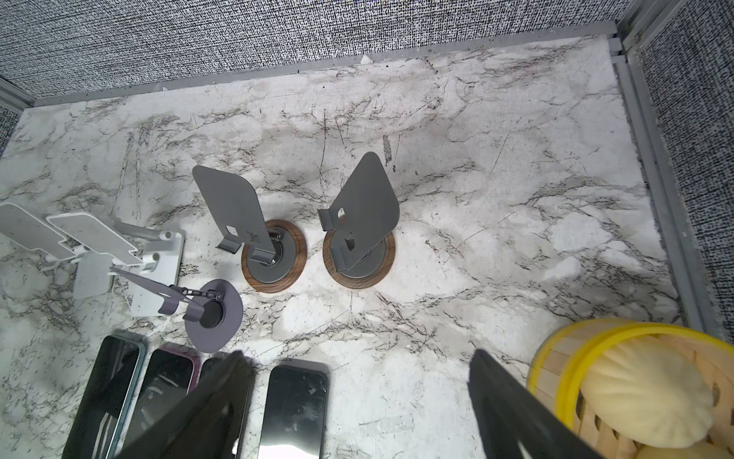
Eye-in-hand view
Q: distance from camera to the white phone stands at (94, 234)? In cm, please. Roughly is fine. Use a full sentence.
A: From the viewpoint of this photo, the white phone stands at (94, 234) is 30 centimeters away.
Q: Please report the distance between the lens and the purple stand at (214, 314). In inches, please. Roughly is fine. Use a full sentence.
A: Measured from the camera, the purple stand at (214, 314) is 13 inches away.
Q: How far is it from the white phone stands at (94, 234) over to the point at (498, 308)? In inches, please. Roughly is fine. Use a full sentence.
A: The distance from the white phone stands at (94, 234) to the point at (498, 308) is 18 inches.
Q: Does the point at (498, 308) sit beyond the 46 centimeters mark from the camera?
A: No
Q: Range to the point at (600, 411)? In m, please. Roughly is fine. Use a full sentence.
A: The z-distance from the camera to the point at (600, 411) is 0.21 meters.
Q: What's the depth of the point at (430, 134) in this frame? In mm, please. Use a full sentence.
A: The distance between the lens and the point at (430, 134) is 361 millimeters.
